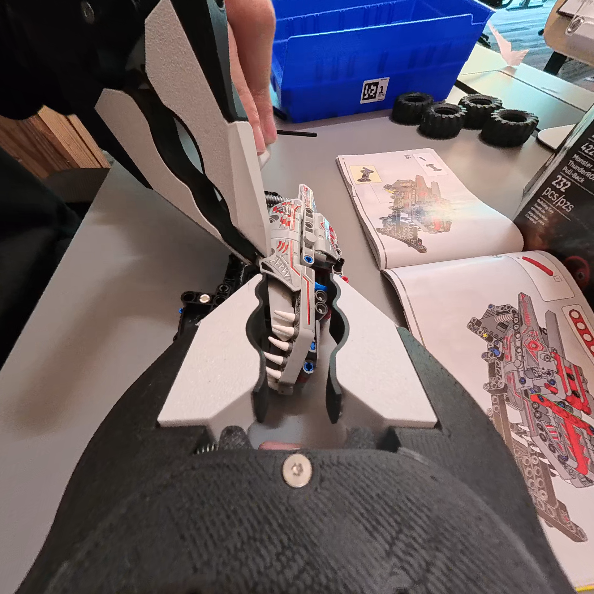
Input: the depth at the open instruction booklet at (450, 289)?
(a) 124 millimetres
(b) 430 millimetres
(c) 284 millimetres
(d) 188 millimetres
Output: d
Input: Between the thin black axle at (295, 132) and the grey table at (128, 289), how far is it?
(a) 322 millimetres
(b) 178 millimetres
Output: a
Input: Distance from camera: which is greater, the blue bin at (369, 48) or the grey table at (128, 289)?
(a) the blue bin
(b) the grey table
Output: a
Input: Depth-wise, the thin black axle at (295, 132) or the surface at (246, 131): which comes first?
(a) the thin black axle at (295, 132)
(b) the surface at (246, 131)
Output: b
